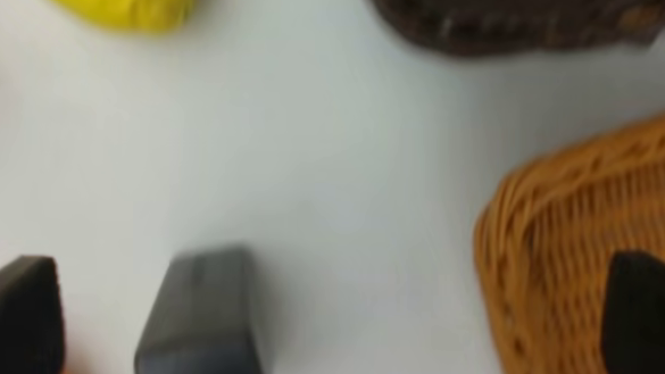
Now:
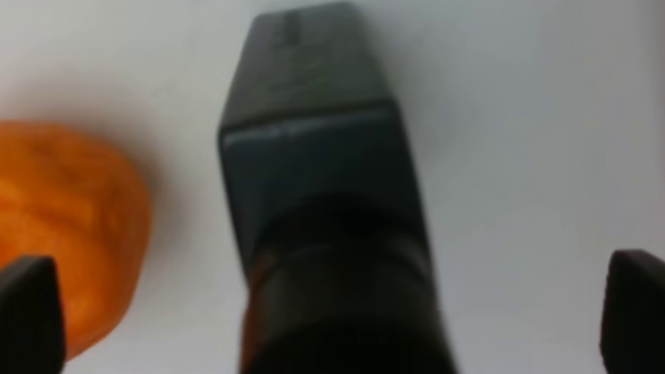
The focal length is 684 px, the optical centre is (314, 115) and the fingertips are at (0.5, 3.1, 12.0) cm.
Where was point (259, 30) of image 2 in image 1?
[175, 271]
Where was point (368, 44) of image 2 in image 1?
[249, 283]
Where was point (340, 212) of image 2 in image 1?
out of view
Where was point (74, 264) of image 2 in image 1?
out of view
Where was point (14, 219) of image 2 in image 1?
out of view
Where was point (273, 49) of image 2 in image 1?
[183, 287]
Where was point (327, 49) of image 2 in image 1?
[219, 289]
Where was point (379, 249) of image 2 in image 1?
out of view
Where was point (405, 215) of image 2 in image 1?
out of view
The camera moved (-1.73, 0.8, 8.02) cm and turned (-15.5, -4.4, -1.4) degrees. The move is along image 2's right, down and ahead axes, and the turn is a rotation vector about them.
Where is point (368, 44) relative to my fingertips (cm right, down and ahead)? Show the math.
In image 1: (249, 283)
Lens distortion: small
Without the rotation = (249, 283) rotated by (15.5, 4.4, 1.4) degrees = (301, 93)
Parallax in x = 301 - 368 = -67 px
Pixels from centre = 301 - 314 = -13 px
Depth = (focal length * move right - pixels from centre * move ahead) / parallax = (684 * (-1.73) - (-13) * 8.02) / (-67) = (-1183.32 - (-104.26)) / (-67) = -1079.06 / (-67) = 16.1 cm
Right of the camera = (x - centre x) * depth / focal length = (368 - 314) * 16.1 / 684 = 1.3 cm
Down from the camera = (y - centre y) * depth / focal length = (44 - 115) * 16.1 / 684 = -1.7 cm
From the fingertips = (right, down, depth) - fingertips = (1.3, -1.7, 16.1) - (0.5, 3.1, 12.0) = (0.8, -4.8, 4.1) cm
Between the fingers? no
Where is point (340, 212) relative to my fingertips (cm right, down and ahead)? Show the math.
In image 1: out of view, so can't triangulate
Depth ~ 11.7 cm
Right of the camera = (x - centre x) * depth / focal length = (340 - 314) * 11.7 / 684 = 0.4 cm
Down from the camera = (y - centre y) * depth / focal length = (212 - 115) * 11.7 / 684 = 1.7 cm
From the fingertips = (right, down, depth) - fingertips = (0.4, 1.7, 11.7) - (0.5, 3.1, 12.0) = (-0.1, -1.4, -0.3) cm
Between the fingers? maybe
